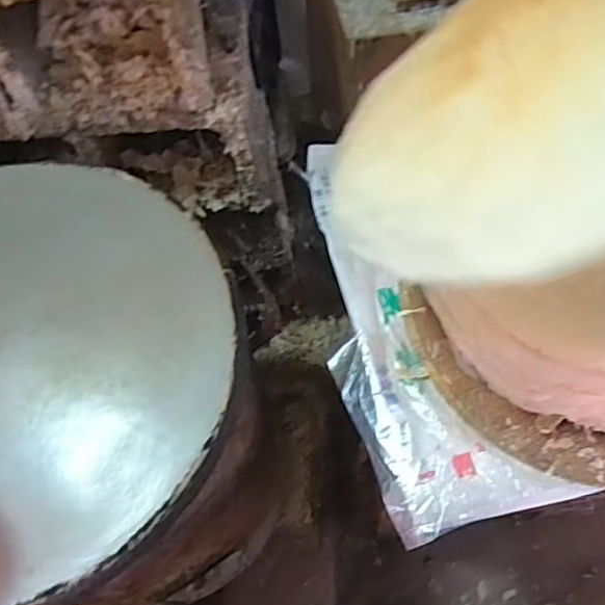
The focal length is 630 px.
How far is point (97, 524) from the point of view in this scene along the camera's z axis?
46.8cm

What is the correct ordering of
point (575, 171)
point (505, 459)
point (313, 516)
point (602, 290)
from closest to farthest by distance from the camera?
1. point (575, 171)
2. point (602, 290)
3. point (505, 459)
4. point (313, 516)

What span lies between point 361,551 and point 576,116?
3.294ft

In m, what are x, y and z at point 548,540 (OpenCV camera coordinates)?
(0.471, 0.455, 1.140)

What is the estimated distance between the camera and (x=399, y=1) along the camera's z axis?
97.4cm

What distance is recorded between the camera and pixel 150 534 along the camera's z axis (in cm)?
46.8

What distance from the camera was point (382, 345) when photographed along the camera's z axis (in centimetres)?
66.2

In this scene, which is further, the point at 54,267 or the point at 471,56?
the point at 54,267

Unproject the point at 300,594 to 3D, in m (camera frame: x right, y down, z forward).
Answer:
(0.000, 0.466, 0.990)

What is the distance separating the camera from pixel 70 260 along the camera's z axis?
57.6 cm

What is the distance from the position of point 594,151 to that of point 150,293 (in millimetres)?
371

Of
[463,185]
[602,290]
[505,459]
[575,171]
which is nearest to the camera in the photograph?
[575,171]

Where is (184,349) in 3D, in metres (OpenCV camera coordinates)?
(-0.094, 0.040, 0.526)

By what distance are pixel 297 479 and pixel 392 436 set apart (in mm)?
356

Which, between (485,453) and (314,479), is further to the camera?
(314,479)

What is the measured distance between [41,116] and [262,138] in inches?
11.84

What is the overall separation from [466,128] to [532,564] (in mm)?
995

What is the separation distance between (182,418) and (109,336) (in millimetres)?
96

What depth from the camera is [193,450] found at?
1.594ft

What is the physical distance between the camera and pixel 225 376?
20.15 inches

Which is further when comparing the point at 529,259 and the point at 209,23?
the point at 209,23

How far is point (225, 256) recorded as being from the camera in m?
0.98

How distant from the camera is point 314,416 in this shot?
3.331ft
